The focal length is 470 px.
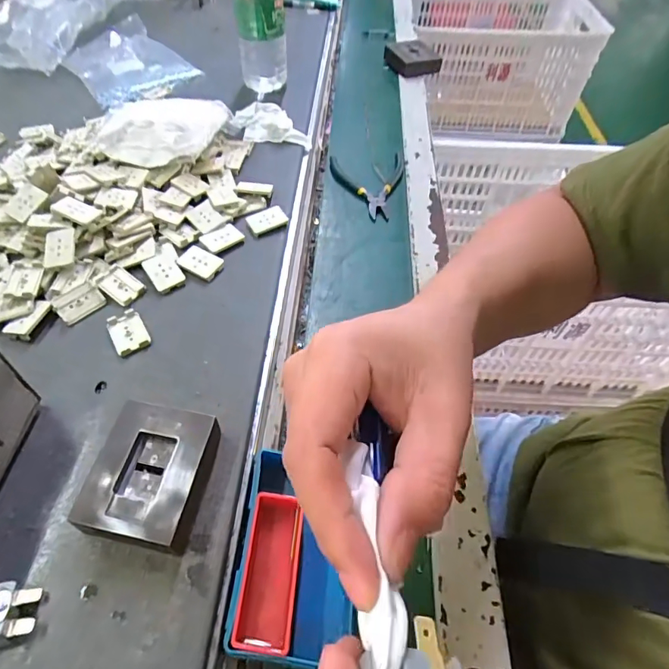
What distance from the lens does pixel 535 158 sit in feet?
2.883

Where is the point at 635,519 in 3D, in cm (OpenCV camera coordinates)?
(17.6, 10.7, 30.7)

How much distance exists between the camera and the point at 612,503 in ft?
1.049

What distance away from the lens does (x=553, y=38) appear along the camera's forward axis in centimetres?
131.7

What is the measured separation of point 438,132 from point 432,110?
2.84 inches

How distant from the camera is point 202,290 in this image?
406 mm

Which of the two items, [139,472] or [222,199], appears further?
[222,199]

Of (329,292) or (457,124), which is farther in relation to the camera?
(457,124)

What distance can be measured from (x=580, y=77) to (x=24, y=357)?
5.349ft

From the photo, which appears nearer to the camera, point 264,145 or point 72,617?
point 72,617

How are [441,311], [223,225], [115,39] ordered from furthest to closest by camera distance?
1. [115,39]
2. [223,225]
3. [441,311]

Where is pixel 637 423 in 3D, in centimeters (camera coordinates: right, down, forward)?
(20.9, 5.9, 35.5)

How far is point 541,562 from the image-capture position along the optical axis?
338 millimetres

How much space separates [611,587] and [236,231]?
382 millimetres

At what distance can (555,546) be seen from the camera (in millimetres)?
329

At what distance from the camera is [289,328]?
422mm

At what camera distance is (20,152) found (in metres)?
0.482

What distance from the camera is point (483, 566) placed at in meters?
0.323

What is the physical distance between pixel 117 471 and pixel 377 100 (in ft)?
1.949

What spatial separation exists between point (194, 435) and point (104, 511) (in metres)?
0.065

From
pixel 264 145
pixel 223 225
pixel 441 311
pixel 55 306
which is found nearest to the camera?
pixel 441 311

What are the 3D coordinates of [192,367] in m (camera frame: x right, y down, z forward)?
(-0.113, 0.025, 0.361)

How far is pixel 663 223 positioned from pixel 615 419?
0.152 metres
